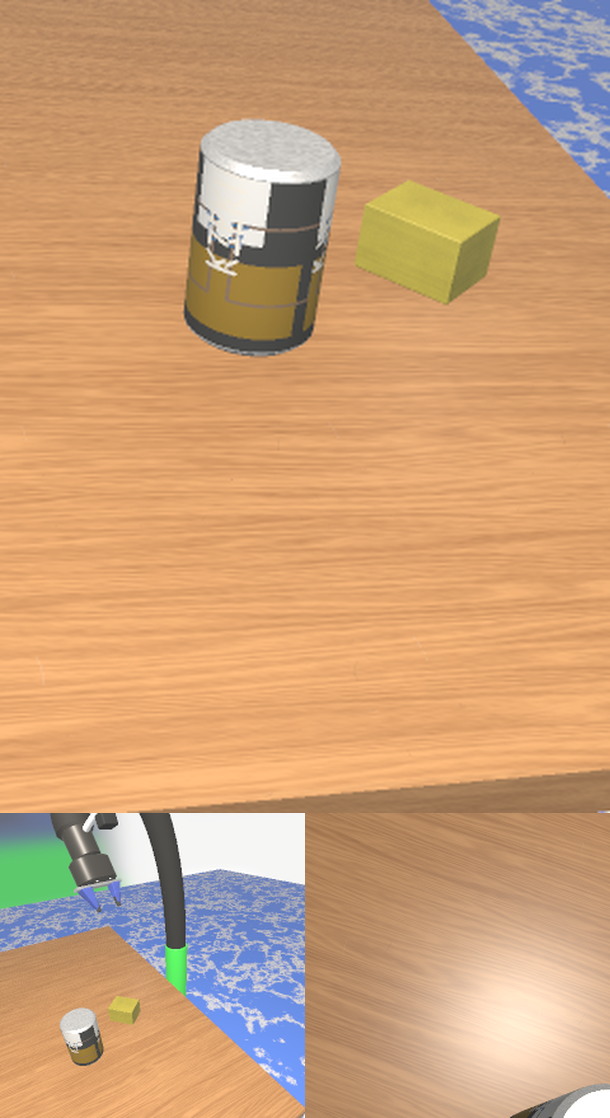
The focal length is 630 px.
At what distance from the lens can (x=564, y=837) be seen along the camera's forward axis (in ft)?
1.830

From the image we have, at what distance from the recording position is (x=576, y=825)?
56.5 cm

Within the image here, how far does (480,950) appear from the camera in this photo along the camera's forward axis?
0.502m

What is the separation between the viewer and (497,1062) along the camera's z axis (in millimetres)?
473

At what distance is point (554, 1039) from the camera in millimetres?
491

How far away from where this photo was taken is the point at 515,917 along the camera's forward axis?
0.520m

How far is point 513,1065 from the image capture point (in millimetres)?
475

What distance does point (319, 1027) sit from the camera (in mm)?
449

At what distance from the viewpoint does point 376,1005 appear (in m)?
0.465
